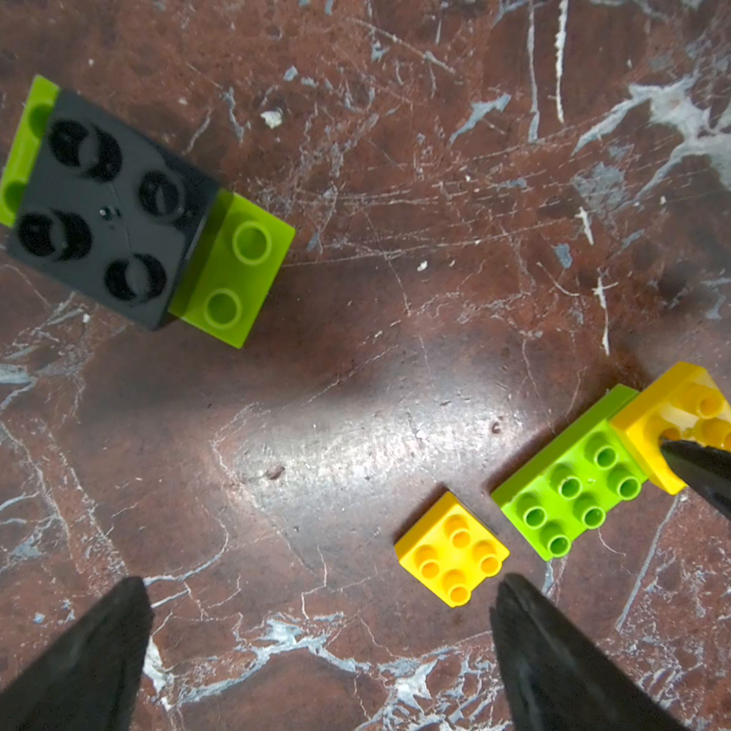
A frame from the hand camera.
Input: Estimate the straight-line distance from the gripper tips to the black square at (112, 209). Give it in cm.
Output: The black square at (112, 209) lies roughly 9.0 centimeters from the fingertips.
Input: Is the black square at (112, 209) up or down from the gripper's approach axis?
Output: For pointing at the black square at (112, 209), the required vertical shift in the gripper's own frame is up.
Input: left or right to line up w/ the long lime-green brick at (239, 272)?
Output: With respect to the fingers, the long lime-green brick at (239, 272) is located on the left.
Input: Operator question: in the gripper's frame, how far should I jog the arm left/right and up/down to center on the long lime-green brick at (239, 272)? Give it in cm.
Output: To center the long lime-green brick at (239, 272) on the tool axis, the gripper moves 2.1 centimeters left and 6.2 centimeters up.
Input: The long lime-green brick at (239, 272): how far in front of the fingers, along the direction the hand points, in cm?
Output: The approach depth from the fingertips to the long lime-green brick at (239, 272) is about 3.8 centimeters.
